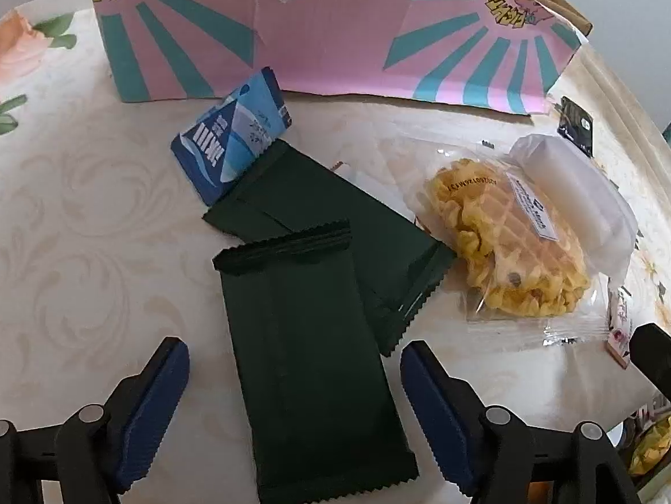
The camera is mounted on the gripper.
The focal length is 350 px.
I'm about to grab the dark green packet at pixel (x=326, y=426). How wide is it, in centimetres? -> 4.6 centimetres
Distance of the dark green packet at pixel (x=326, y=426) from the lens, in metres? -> 0.100 metres
